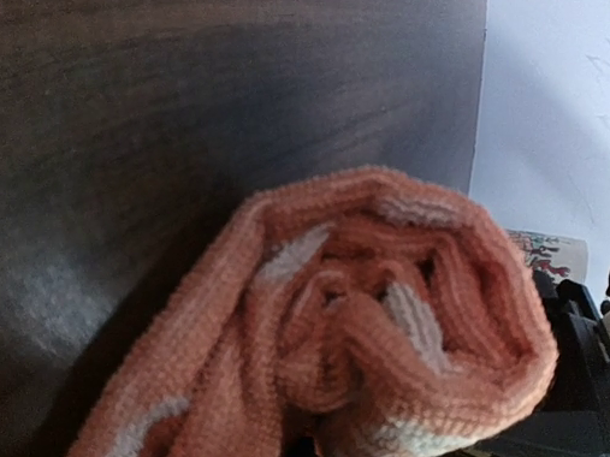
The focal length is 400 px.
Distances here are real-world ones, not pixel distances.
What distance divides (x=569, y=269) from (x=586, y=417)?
0.867ft

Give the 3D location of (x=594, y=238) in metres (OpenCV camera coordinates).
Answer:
(0.387, 0.010, 0.446)

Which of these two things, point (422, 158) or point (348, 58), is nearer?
point (348, 58)

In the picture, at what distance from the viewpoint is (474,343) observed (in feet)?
0.192

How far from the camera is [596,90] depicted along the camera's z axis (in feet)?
1.236

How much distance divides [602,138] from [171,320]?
0.525 meters

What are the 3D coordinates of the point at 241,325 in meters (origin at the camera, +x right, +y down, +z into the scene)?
(-0.011, 0.016, 0.066)

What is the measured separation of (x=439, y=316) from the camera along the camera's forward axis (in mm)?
62

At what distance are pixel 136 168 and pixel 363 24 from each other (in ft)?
0.273

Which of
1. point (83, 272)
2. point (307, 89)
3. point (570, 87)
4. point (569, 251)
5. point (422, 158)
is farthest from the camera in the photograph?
point (570, 87)

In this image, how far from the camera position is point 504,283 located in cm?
6.0

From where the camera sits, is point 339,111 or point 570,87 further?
point 570,87

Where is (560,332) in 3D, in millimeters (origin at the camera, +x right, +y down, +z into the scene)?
(103, 42, 137)

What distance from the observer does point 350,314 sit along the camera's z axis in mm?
63

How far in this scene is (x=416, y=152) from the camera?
18.5 cm

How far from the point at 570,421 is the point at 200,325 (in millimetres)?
117

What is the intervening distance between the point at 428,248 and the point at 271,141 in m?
0.037

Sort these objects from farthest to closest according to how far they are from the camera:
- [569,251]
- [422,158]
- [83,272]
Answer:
[569,251], [422,158], [83,272]

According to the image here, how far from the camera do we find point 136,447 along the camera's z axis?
0.048 meters

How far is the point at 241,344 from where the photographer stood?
0.065 meters

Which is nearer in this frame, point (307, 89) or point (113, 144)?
point (113, 144)

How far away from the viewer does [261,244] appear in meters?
0.070
